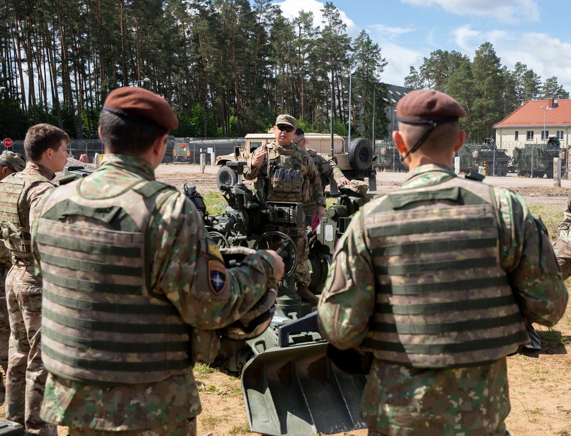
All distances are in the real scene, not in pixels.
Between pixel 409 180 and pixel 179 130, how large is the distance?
180 feet

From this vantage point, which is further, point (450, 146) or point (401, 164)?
point (401, 164)

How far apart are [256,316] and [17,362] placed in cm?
250

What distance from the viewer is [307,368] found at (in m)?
4.60

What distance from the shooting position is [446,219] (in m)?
2.14

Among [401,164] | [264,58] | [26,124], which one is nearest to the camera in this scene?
[401,164]

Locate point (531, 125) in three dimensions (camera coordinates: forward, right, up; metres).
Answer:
(65.81, 27.27, 10.24)

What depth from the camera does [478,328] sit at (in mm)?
2141

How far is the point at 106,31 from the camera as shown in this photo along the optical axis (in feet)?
147

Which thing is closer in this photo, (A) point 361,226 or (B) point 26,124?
(A) point 361,226

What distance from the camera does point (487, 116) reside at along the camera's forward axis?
65.6 meters

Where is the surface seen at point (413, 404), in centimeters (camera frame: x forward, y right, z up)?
(213, 46, -67)

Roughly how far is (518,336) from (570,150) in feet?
118

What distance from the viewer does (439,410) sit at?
6.97ft

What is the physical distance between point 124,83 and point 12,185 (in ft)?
157

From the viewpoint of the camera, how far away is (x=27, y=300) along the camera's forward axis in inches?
154

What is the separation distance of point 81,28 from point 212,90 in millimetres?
14665

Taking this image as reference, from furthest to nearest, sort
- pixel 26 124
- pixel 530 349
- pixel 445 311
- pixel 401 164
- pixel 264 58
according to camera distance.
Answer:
pixel 264 58 > pixel 26 124 > pixel 401 164 > pixel 530 349 > pixel 445 311

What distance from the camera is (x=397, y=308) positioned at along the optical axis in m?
2.17

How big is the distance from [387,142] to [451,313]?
4353cm

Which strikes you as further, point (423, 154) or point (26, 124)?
point (26, 124)

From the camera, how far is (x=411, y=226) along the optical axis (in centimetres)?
215

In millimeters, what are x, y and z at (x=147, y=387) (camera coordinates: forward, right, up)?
(2176, -505, -619)
